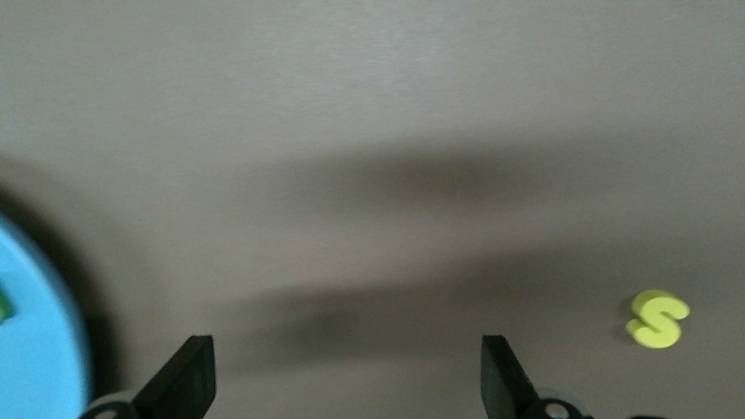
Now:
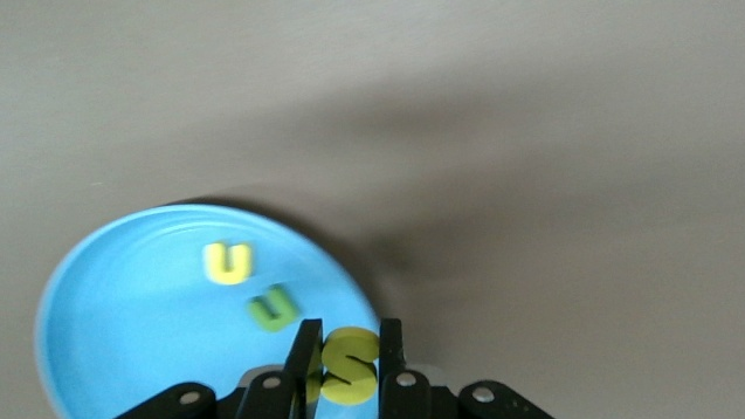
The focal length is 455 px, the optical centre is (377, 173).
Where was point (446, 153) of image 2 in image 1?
[180, 130]
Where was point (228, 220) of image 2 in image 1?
out of view
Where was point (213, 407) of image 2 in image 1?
on the gripper
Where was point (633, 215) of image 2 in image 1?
[401, 222]
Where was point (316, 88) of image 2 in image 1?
[34, 43]
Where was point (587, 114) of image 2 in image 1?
[341, 93]
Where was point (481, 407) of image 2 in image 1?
on the gripper
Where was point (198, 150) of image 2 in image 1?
out of view
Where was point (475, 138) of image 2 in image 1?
[213, 114]
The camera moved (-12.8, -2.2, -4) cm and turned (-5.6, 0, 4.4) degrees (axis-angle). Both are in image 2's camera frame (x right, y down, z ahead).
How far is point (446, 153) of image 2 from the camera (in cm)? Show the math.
In image 1: (180, 130)
Lens distortion: small
Corrected for the turn = (180, 130) rotated by (5.6, 0, -4.4) degrees = (173, 100)
Parallax in x = 173 - 446 = -273 px
Pixels from centre = 173 - 377 = -204 px
Depth = (focal length * move right - pixels from centre * move ahead) / parallax = (455 * (-12.8) - (-204) * (-4)) / (-273) = (-5824 - 816) / (-273) = -6640 / (-273) = 24.3 cm
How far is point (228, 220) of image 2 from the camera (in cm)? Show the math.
In image 1: out of view, so can't triangulate
Depth: about 24.4 cm
